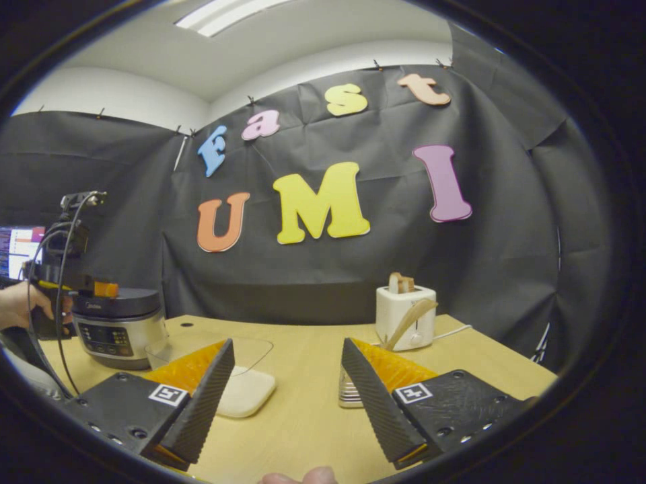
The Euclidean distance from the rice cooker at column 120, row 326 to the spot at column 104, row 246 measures 36.5 inches.
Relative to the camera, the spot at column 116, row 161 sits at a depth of 32.7 inches.
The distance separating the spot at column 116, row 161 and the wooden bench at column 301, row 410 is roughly 64.0 inches.
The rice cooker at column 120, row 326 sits 10.9 inches from the camera.
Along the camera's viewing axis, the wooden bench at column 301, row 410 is 9.8 inches out.
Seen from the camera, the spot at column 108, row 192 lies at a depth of 31.8 inches.
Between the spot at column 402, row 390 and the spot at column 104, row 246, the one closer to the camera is the spot at column 402, row 390.
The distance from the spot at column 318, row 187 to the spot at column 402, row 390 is 32.3 inches.
